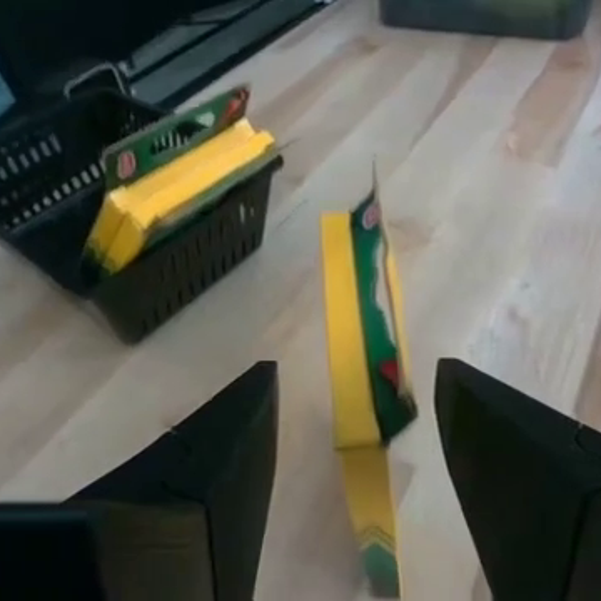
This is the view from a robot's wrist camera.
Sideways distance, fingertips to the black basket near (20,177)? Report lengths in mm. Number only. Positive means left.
178
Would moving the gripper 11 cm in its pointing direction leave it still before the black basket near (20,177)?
yes
